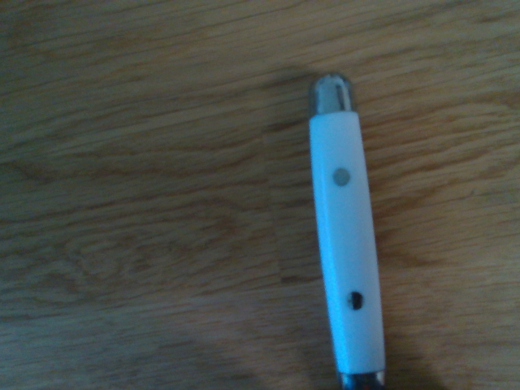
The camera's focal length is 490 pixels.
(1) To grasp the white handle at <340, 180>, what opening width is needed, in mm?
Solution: Something like 15 mm.
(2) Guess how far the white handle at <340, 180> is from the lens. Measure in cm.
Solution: I'd say 13.6 cm.
